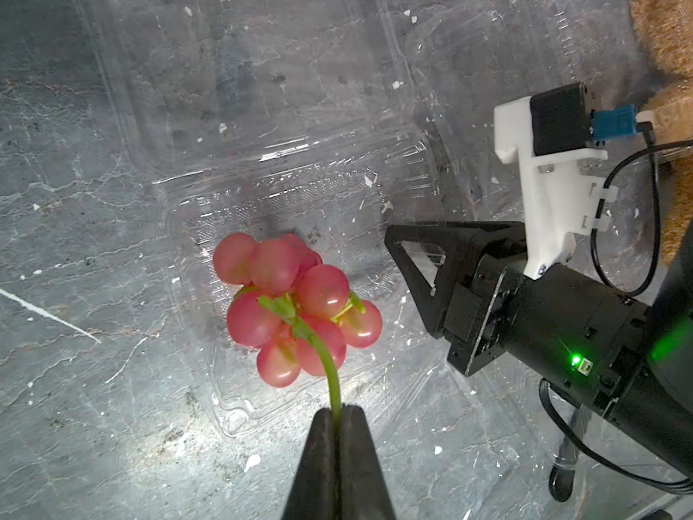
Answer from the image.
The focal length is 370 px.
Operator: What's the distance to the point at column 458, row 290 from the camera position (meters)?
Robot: About 0.208 m.
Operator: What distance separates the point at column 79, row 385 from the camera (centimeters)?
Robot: Maybe 22.2 cm.
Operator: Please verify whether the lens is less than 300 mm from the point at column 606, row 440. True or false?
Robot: False
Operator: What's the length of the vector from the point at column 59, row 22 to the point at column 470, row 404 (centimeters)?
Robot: Around 39.8 cm.
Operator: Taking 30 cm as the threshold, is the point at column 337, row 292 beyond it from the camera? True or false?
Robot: False
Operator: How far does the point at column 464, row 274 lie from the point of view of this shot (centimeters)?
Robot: Close to 20.9 cm.
